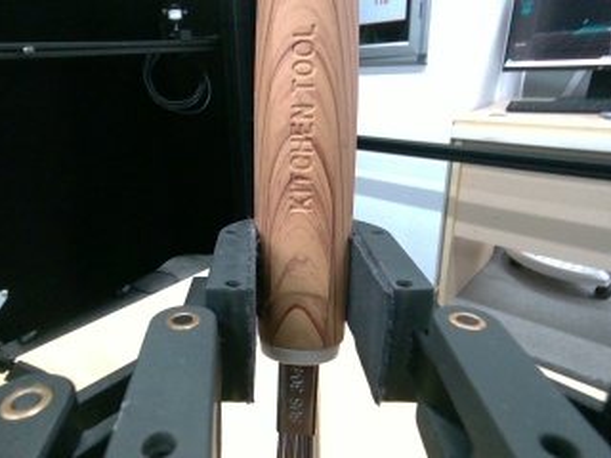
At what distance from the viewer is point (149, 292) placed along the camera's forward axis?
1.588 m

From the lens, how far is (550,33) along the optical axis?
1463mm

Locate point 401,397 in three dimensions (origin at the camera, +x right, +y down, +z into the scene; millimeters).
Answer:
(19, 33, 83)

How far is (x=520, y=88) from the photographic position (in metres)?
1.784

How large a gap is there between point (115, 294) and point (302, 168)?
63.91 inches

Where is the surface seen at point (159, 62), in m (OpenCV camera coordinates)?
(-0.516, -0.590, 1.414)

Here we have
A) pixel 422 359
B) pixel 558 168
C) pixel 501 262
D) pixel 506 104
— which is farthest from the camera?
pixel 501 262

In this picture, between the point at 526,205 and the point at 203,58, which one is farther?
the point at 203,58

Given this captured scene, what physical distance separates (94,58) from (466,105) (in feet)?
3.998

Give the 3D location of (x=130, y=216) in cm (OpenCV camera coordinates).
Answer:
(-65.5, -4.7, 149.4)

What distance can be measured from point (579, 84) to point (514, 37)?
387mm

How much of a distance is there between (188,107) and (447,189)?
969 millimetres

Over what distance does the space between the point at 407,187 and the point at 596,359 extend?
0.779 metres

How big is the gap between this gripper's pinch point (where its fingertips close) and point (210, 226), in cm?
174.2

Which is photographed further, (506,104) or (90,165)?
(506,104)

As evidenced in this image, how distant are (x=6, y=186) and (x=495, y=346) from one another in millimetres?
1420

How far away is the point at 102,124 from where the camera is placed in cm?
132.4

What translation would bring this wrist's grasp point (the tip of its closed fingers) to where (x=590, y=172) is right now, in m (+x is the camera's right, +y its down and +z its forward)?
(0.605, -0.128, 0.825)

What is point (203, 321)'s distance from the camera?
70 mm

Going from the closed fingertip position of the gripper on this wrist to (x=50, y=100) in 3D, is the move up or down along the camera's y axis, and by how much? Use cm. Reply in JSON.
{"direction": "up", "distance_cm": 39.9}

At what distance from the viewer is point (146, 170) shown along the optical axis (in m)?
1.495

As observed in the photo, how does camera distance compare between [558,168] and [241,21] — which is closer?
[558,168]

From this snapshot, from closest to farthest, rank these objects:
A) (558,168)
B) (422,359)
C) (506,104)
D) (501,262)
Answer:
(422,359)
(558,168)
(506,104)
(501,262)

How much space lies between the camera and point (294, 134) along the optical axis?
9.1cm

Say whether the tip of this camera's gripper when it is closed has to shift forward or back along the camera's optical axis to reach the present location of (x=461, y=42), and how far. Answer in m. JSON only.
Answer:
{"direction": "forward", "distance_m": 1.179}

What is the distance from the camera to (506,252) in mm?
2017

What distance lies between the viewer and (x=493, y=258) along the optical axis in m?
1.975
